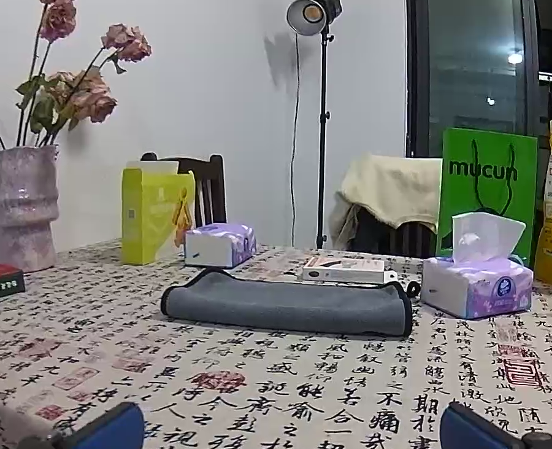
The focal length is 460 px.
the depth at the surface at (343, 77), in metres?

2.208 m

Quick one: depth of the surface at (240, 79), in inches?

71.7 in

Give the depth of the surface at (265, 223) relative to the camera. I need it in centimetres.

202.1 cm

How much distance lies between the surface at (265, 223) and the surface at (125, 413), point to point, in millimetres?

1909 mm

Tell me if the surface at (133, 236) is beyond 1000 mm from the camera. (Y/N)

N

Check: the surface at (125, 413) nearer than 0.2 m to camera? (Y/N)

Y

